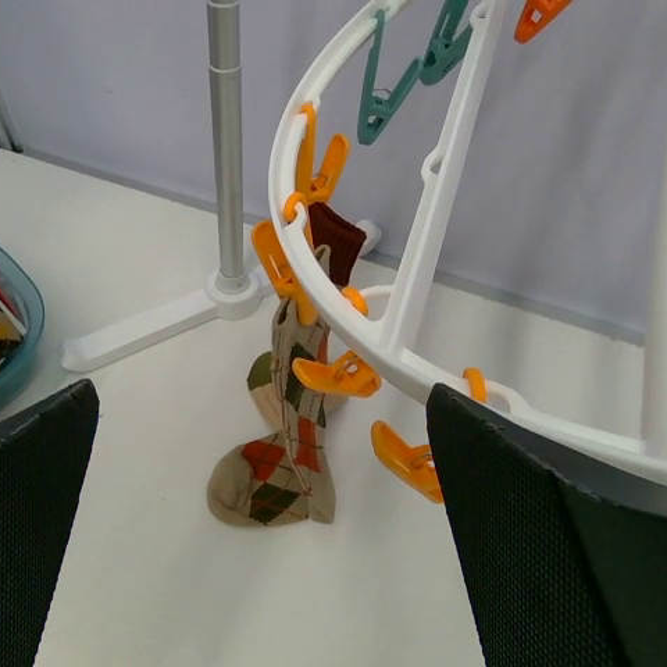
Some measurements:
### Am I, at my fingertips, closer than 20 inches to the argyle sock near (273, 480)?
Yep

